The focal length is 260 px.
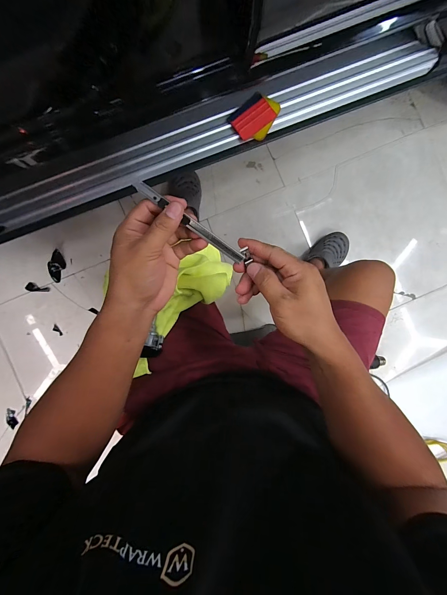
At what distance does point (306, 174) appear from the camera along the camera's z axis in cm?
96.0

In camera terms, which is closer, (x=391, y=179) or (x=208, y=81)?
(x=208, y=81)

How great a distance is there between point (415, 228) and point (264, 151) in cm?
64.7

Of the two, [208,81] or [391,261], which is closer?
[208,81]

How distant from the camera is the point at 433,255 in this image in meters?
0.989

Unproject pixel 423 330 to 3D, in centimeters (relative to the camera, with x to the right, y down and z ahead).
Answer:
(76.8, 12.5, 99.2)

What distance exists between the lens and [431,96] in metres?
0.962

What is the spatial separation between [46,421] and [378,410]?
1.185 ft

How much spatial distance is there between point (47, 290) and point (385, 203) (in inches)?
51.05

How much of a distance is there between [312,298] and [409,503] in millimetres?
226

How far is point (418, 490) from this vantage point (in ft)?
0.906

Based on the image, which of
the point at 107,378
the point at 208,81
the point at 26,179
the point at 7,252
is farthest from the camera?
the point at 7,252

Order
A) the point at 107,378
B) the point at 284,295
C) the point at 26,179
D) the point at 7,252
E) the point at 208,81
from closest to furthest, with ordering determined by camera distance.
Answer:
the point at 284,295 → the point at 107,378 → the point at 208,81 → the point at 26,179 → the point at 7,252

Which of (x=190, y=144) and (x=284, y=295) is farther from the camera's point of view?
(x=190, y=144)

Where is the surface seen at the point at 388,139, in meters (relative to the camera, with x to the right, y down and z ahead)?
(0.631, -0.606, 0.974)

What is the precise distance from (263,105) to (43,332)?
3.305 ft

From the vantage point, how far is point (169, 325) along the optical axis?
42.9cm

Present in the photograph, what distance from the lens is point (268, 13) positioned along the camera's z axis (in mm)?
778

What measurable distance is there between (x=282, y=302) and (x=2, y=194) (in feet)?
2.307

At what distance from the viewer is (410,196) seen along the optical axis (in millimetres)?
981

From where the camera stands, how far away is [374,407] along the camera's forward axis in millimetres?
290

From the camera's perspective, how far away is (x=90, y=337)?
27.9 cm

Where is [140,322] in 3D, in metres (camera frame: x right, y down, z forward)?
(-0.090, 0.026, 0.285)
